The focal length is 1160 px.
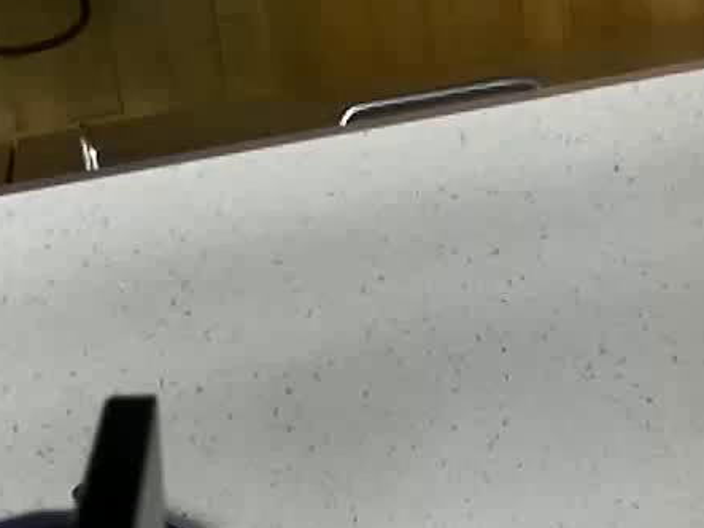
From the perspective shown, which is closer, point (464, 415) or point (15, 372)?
point (15, 372)

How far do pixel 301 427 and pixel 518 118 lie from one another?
0.475ft

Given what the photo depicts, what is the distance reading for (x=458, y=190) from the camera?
1.475ft

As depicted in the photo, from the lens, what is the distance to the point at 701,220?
47.9cm

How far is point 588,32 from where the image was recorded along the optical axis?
54.94 inches

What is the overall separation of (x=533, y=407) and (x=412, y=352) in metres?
0.058

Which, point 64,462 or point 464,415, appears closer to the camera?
point 64,462

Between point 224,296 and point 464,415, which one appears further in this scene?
point 464,415

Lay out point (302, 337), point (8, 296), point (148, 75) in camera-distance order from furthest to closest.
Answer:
point (148, 75) → point (302, 337) → point (8, 296)

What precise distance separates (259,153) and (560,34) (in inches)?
40.27

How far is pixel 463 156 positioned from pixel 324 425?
0.116 m

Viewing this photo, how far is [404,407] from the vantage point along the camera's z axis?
45.9 cm

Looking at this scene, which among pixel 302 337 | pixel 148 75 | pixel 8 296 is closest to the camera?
pixel 8 296

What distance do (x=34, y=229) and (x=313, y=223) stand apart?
4.06 inches

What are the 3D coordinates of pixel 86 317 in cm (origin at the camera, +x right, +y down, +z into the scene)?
(-9.8, 2.0, 41.9)

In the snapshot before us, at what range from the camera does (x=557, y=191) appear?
0.461 metres

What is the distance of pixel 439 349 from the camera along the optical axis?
459 mm

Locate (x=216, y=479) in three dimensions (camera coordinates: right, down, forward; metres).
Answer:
(-0.053, 0.083, 0.443)

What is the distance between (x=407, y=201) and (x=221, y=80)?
2.864 ft

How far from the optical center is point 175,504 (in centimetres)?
44.1

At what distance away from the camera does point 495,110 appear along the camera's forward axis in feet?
1.469

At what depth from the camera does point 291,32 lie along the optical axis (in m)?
1.295

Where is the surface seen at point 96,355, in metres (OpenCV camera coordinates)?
(-0.095, 0.034, 0.422)
